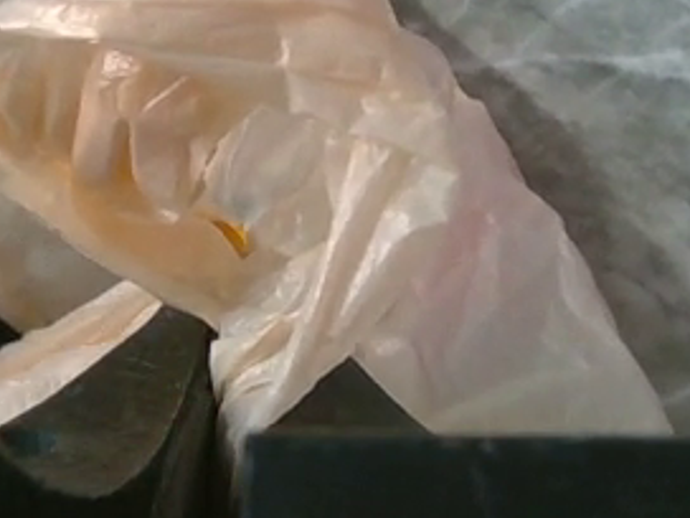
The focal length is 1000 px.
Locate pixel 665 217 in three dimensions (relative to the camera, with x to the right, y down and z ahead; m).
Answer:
(0.082, -0.011, 0.262)

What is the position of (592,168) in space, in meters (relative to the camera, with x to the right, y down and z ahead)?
(0.067, -0.025, 0.274)

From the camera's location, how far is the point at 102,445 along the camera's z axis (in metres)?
0.078

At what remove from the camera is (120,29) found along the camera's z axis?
19.2cm

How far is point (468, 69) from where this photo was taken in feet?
0.981

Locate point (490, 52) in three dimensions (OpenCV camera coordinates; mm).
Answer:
(43, -61, 294)

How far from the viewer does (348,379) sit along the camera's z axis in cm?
9.5

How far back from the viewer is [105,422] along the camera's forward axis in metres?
0.083

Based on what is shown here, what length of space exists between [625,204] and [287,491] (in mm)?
247

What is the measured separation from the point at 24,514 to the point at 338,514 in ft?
0.053

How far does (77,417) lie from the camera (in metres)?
0.084

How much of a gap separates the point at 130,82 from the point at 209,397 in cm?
11.7

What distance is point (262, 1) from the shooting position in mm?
200

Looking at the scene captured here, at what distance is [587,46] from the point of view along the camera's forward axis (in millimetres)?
274

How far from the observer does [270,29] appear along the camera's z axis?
0.200m
